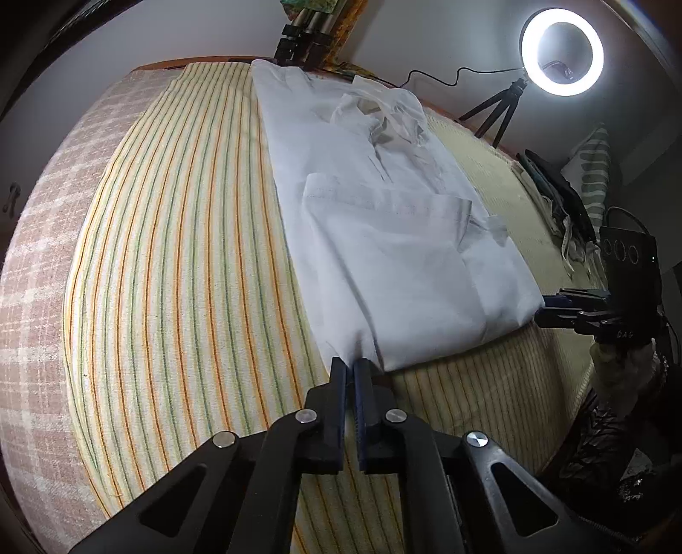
Input: Which would the camera see as farther away: the point at (523, 303) or the white shirt near (383, 222)? Format: JSON
Output: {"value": "point at (523, 303)"}
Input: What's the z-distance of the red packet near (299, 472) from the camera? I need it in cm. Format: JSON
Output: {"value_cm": null}
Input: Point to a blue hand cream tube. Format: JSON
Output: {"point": null}
Input: If I'm looking through this camera, how far away is the point at (179, 128)? I need it in cm. Format: JSON
Output: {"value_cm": 15.6}
Input: what depth is the striped cloth near (179, 264) at
I need it in cm. Format: JSON
Output: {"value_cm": 12.0}
